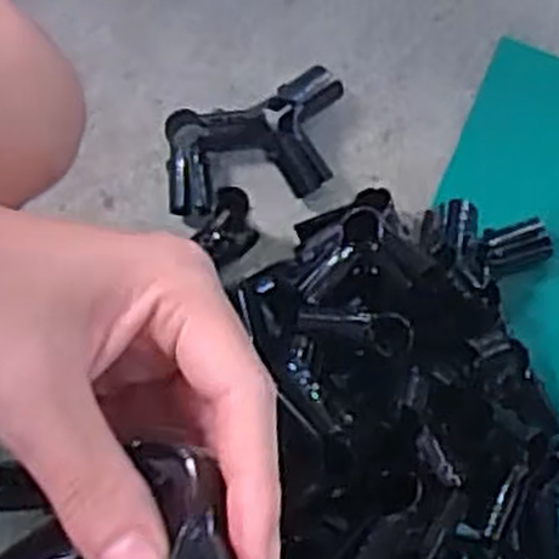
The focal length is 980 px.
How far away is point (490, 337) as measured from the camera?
701 millimetres

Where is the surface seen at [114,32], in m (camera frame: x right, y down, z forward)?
(-0.142, -0.214, 0.843)

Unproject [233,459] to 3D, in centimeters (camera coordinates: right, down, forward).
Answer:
(-1.2, 4.8, 26.8)

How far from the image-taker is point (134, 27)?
0.842m

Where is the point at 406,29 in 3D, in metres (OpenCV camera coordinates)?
(0.107, -0.211, 0.810)

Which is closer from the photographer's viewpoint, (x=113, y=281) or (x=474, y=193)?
(x=113, y=281)

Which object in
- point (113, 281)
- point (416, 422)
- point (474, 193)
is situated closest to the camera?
point (113, 281)

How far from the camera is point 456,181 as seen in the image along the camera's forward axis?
2.548 ft

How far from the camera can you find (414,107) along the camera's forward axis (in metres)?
0.796

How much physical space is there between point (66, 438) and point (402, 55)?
61.2cm

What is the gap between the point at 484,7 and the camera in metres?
0.809

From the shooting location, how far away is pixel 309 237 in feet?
2.478

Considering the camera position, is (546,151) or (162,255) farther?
(546,151)

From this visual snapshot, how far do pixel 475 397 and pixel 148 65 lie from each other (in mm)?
397

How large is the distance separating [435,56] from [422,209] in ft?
0.439

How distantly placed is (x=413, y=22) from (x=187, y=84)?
0.198 metres

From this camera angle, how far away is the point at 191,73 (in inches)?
32.37

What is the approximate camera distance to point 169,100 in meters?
0.824

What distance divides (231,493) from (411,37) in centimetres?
61.5

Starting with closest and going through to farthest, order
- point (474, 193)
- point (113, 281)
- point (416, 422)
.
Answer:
point (113, 281) < point (416, 422) < point (474, 193)

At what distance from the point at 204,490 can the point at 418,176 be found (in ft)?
1.764

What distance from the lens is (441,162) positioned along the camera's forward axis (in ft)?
2.565

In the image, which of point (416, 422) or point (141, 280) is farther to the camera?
point (416, 422)
